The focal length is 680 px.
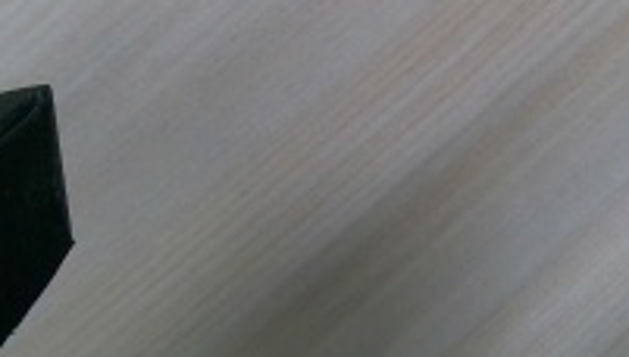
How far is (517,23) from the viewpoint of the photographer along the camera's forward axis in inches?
5.84

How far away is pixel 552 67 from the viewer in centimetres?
14.8

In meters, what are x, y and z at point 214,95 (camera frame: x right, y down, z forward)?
(-0.022, -0.018, 0.147)

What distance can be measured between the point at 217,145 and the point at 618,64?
3.58 inches

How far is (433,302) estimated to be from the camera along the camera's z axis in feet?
0.472

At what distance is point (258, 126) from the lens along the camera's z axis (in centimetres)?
14.6

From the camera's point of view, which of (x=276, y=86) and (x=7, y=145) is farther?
(x=276, y=86)

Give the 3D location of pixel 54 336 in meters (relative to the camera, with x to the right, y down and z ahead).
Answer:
(-0.052, 0.032, 0.143)

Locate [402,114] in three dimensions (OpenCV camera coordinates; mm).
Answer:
(19, -14, 147)

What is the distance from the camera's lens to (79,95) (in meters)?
0.147

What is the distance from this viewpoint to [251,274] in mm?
144

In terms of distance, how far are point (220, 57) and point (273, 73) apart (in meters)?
0.012

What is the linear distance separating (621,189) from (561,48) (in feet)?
0.110

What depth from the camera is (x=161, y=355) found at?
0.143 meters

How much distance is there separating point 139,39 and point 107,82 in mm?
12

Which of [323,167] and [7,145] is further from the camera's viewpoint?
[323,167]

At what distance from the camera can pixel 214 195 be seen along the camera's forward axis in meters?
0.145

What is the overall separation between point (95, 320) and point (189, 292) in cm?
2.0

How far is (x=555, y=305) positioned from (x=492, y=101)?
0.148 feet

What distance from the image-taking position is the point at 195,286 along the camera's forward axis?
144 mm
